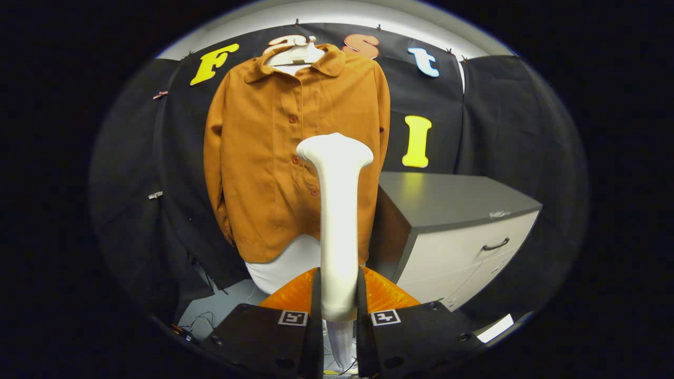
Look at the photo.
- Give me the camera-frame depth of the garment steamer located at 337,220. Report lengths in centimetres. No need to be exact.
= 13
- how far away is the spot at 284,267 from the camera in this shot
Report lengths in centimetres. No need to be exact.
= 38
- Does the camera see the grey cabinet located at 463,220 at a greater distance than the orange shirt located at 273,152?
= Nope.
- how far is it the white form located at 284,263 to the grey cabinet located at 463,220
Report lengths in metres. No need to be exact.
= 0.40
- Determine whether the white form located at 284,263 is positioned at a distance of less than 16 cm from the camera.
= Nope.
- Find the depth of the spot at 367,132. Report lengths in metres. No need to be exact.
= 0.33
